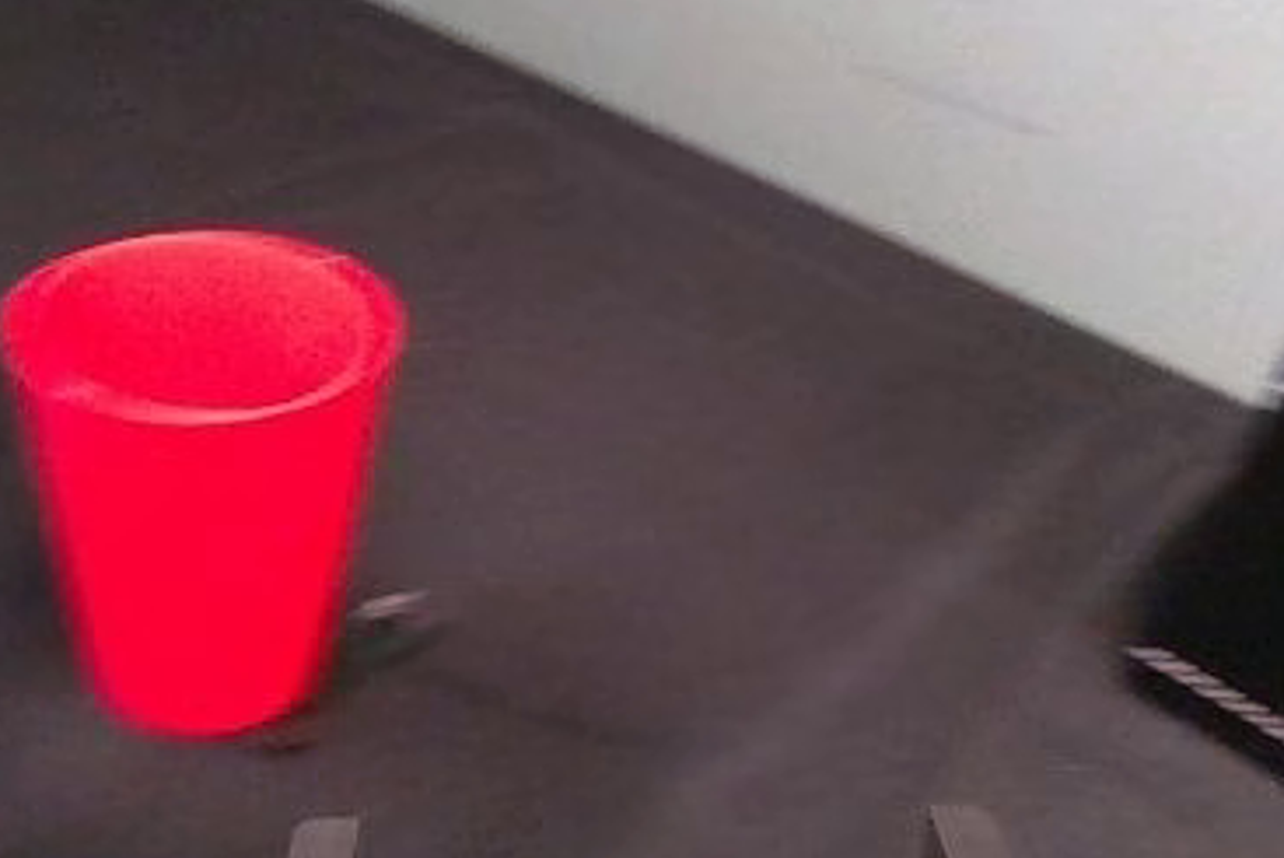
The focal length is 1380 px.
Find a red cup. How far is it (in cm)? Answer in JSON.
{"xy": [197, 376], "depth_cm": 27.6}
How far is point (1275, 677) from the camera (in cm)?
29.7
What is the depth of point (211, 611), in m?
0.244
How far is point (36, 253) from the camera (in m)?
0.411
